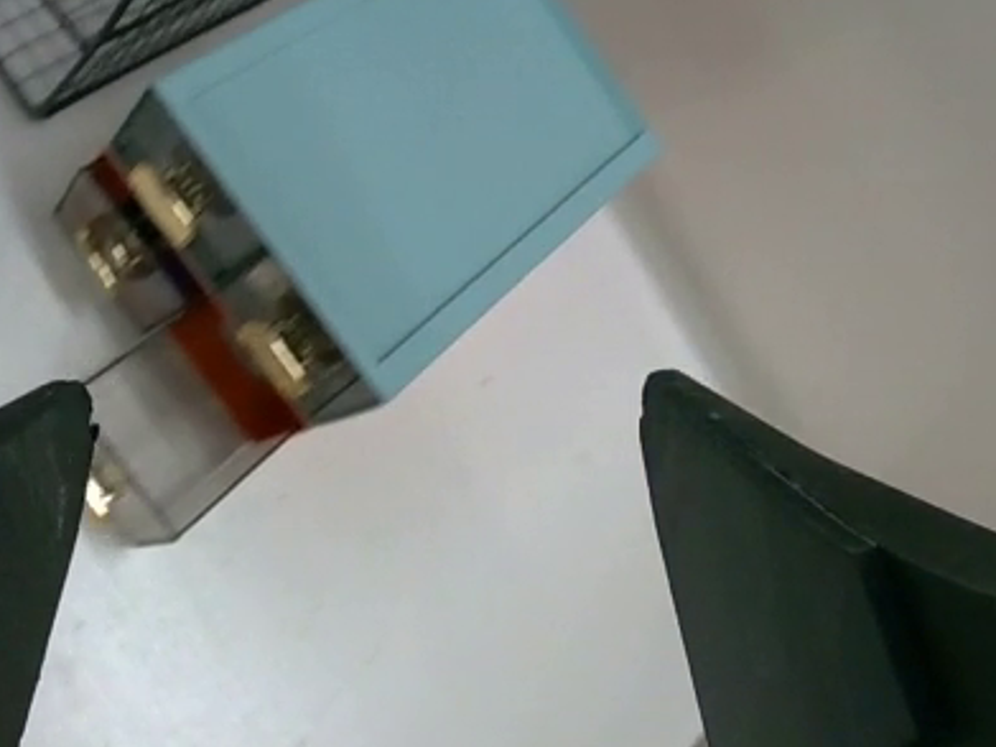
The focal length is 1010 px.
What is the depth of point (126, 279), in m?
0.487
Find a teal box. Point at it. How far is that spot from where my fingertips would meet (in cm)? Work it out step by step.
Where the fingertips would meet: pixel (364, 400), depth: about 14.9 cm
Teal box: pixel (370, 161), depth: about 44.8 cm
Forward = object depth - fingertip depth = 44.8 - 14.9 = 29.9 cm
Right of the fingertips: about -0.8 cm
Down from the fingertips: about -6.7 cm
Straight-line distance = sqrt(forward^2 + right^2 + down^2) = sqrt(29.9^2 + (-0.8)^2 + (-6.7)^2) = 30.7 cm
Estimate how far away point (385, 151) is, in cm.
45.4
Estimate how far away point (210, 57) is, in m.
0.420
